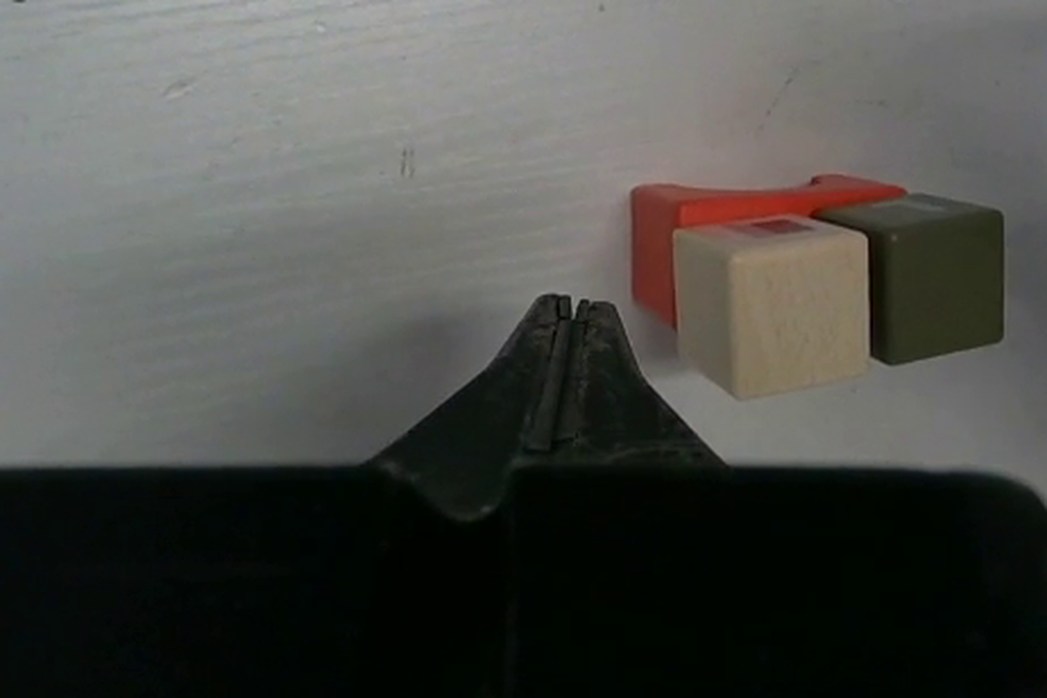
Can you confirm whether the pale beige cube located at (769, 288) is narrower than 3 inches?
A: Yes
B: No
A
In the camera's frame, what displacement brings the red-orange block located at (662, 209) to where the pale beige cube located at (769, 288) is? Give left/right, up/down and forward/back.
Right: 0.7 inches, down: 0.6 inches and back: 1.3 inches.
